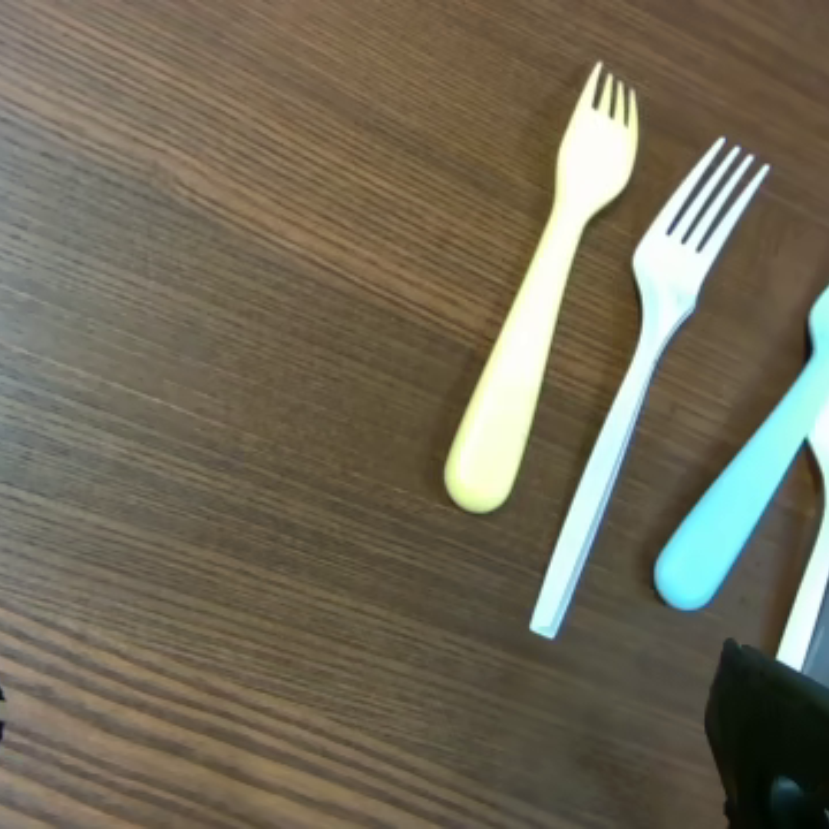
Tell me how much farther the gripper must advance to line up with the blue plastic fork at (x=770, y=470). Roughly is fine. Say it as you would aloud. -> Fourteen centimetres
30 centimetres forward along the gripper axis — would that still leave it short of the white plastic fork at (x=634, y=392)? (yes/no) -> No
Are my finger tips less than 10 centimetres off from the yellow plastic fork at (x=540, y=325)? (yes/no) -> No
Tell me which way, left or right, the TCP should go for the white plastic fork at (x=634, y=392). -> Right
